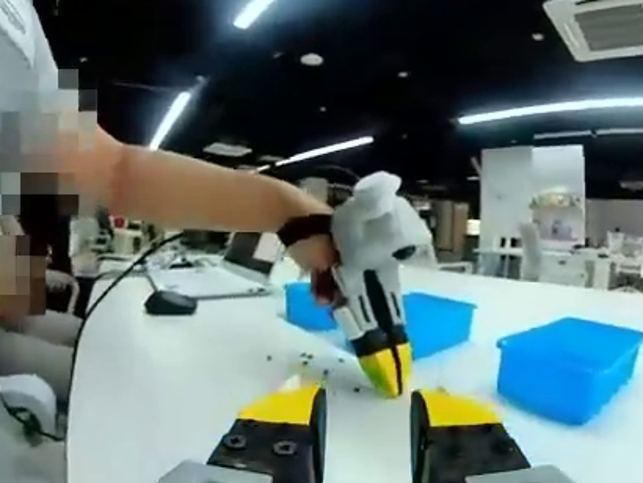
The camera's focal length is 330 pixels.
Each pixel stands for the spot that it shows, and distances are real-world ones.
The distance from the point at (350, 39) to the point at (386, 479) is 322.7 cm.
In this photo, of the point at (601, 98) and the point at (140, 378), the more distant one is the point at (601, 98).
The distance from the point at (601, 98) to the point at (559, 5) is 187.0 cm.
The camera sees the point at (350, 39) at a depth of 267.1 cm.
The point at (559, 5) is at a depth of 132.7 cm.
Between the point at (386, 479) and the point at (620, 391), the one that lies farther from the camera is the point at (620, 391).
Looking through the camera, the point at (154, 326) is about 44.9 cm away.
